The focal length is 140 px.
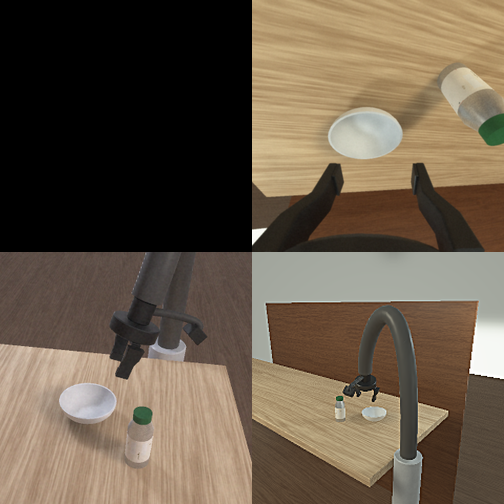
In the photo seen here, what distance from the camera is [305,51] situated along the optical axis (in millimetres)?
160

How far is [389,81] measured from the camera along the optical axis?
0.190 m

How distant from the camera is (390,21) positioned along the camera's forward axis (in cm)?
14.4

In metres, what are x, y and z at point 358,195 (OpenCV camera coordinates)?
(-0.081, 0.305, 0.650)

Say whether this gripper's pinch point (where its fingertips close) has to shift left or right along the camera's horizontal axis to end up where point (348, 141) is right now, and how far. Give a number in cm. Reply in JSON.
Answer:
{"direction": "left", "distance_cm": 4.9}

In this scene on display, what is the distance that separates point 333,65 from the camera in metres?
0.173

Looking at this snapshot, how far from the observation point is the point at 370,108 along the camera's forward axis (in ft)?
0.628

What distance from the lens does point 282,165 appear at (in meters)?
0.308

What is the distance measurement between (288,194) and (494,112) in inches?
19.04

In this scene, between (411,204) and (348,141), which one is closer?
(348,141)

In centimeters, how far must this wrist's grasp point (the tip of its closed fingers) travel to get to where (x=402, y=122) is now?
13.6

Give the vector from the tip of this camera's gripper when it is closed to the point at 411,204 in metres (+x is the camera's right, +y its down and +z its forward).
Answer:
(0.155, 0.319, 0.524)

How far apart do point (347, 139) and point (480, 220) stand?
2.590 feet

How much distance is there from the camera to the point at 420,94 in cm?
20.8

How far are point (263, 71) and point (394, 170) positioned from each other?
0.312m

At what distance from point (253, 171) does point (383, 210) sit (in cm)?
48.9

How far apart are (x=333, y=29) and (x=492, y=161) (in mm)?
496

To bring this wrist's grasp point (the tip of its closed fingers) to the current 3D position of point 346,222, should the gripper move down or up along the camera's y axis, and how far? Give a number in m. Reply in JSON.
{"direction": "down", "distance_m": 0.332}

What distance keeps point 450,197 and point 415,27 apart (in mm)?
795

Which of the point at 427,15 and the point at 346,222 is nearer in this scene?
the point at 427,15

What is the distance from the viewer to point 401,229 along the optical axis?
578 millimetres

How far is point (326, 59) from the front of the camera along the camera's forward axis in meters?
0.167

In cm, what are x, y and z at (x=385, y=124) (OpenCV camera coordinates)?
(1.3, -0.2, 24.1)

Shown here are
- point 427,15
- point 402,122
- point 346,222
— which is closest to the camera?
point 427,15

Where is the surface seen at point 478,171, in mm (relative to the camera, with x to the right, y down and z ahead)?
(319, 145, 432)

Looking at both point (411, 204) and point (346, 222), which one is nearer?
point (346, 222)

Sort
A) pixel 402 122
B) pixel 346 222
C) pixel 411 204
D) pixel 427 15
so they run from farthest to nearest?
pixel 411 204, pixel 346 222, pixel 402 122, pixel 427 15
